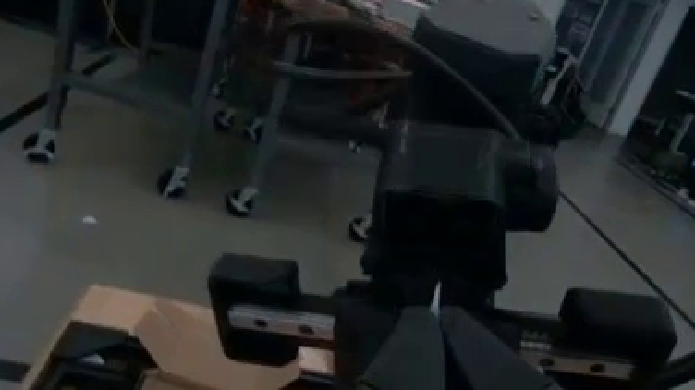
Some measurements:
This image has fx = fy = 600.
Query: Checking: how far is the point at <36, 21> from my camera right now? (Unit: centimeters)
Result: Around 453.8 centimeters.
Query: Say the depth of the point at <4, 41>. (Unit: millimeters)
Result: 4077 millimeters.
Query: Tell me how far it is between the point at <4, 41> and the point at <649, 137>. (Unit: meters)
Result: ~5.703 meters
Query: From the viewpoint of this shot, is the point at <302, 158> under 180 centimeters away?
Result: No
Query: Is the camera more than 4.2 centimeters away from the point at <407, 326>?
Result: Yes
